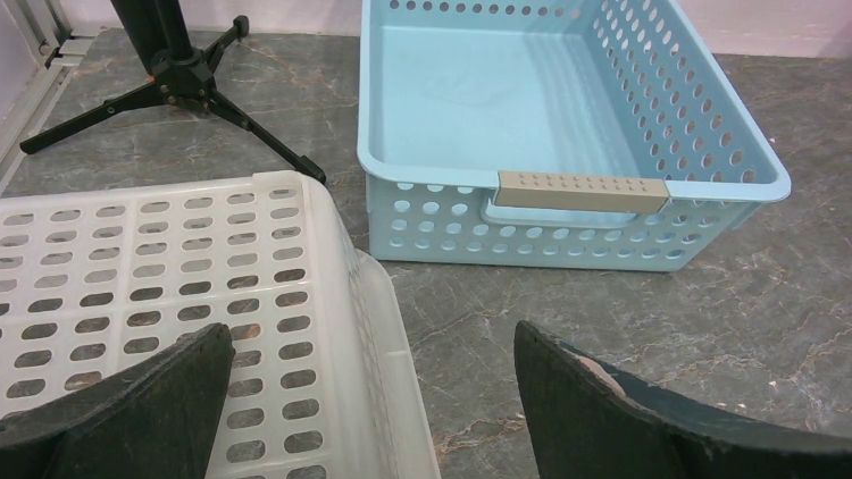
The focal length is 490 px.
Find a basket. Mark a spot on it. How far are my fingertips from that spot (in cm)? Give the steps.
Where the fingertips would meet: at (371, 335), depth ≈ 14.9 cm
Basket: at (562, 146), depth ≈ 36.1 cm
Forward = object depth - fingertip depth = 36.1 - 14.9 = 21.2 cm
Right of the fingertips ≈ 13.9 cm
Down from the fingertips ≈ -11.2 cm
Straight-line distance = √(forward² + right² + down²) = √(21.2² + 13.9² + (-11.2)²) = 27.7 cm
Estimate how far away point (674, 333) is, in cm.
27.7
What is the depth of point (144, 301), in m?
0.155
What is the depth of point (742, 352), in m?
0.271
